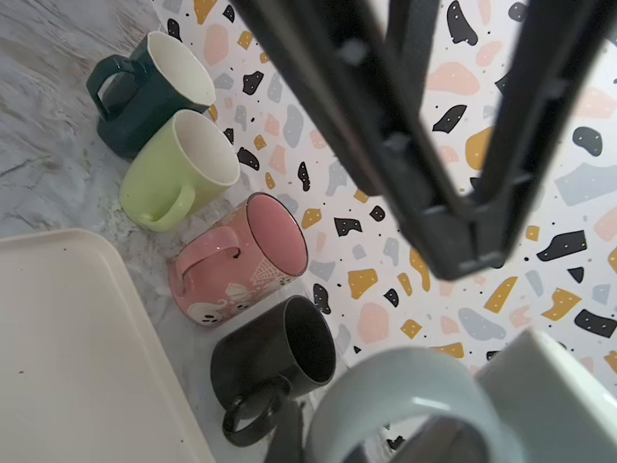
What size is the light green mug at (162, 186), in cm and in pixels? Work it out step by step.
True size ≈ 12.1 cm
Opposite edges: (129, 216), (222, 132)
Size in pixels = √((222 - 129)² + (216 - 132)²) = 125 px
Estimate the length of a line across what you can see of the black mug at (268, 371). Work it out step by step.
True size ≈ 12.1 cm
Opposite edges: (220, 401), (330, 333)
Size in pixels = √((330 - 220)² + (401 - 333)²) = 129 px
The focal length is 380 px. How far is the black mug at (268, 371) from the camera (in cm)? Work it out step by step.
Distance = focal length × true size / size in pixels = 380 × 12.1 / 129 = 35.6 cm
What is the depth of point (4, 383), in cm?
23.5
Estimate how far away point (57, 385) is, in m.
0.26
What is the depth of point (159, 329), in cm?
34.6
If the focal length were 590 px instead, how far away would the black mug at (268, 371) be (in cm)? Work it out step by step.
Distance = focal length × true size / size in pixels = 590 × 12.1 / 129 = 55.3 cm
